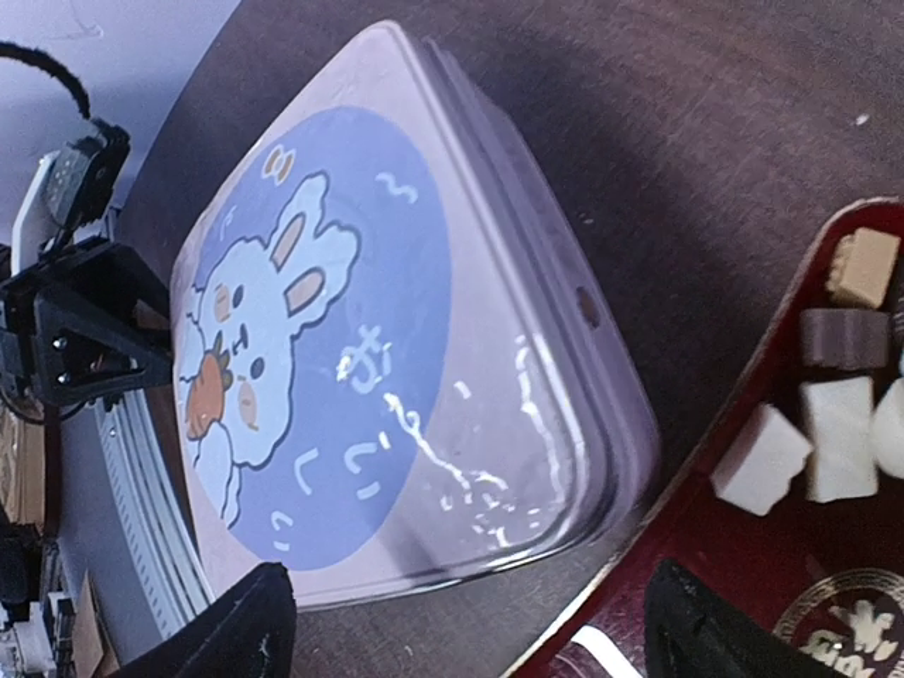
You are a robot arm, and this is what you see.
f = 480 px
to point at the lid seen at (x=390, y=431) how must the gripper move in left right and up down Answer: left by 1.8 cm, up by 2.1 cm
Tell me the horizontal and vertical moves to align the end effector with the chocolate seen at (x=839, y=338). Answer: right by 9.8 cm, up by 4.7 cm
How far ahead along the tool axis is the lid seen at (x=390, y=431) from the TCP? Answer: 3.2 cm
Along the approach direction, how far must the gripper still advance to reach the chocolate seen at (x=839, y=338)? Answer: 2.8 cm
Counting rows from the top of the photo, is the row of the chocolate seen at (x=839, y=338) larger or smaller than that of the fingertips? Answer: smaller
